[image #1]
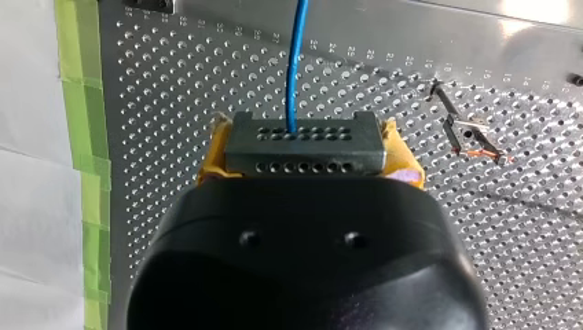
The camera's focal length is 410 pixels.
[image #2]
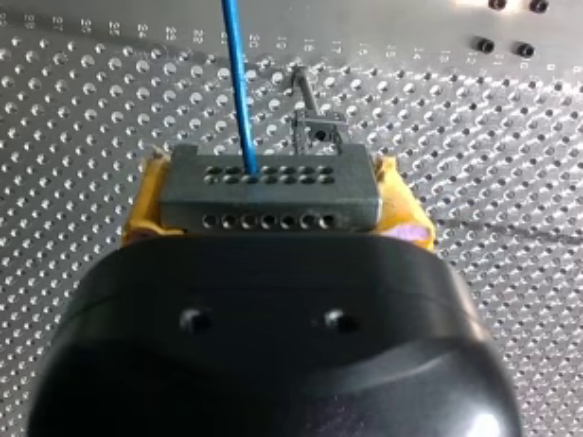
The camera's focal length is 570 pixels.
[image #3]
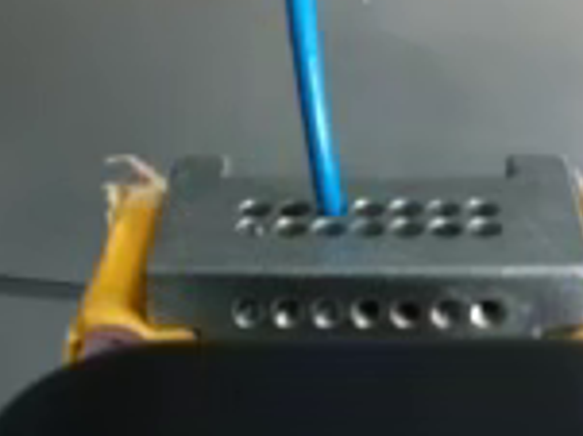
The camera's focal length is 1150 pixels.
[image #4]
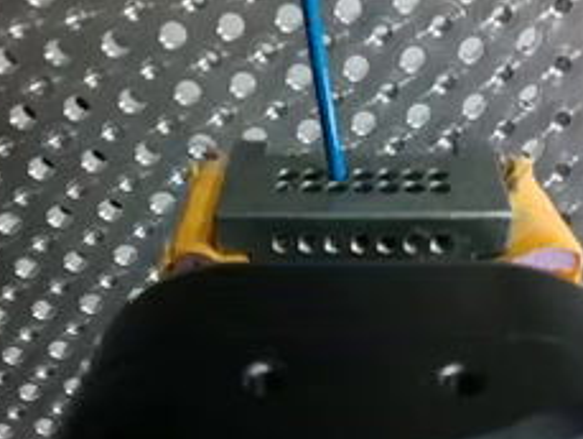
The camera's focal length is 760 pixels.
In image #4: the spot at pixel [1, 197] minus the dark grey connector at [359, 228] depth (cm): 18.7
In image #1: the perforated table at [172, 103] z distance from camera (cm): 48.2
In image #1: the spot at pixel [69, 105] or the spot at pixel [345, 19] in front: spot at pixel [345, 19]
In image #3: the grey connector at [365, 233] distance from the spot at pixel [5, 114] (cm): 14.0
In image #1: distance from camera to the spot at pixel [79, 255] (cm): 61.6
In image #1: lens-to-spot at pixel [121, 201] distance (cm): 55.7
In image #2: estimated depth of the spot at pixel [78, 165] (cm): 44.7
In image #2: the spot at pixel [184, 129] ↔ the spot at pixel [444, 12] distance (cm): 20.7
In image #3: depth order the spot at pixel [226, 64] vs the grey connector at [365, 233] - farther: spot at pixel [226, 64]
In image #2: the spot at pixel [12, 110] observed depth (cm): 42.4
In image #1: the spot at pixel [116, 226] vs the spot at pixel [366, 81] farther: spot at pixel [116, 226]
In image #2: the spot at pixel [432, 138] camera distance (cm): 45.6
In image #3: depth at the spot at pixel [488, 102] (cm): 21.5
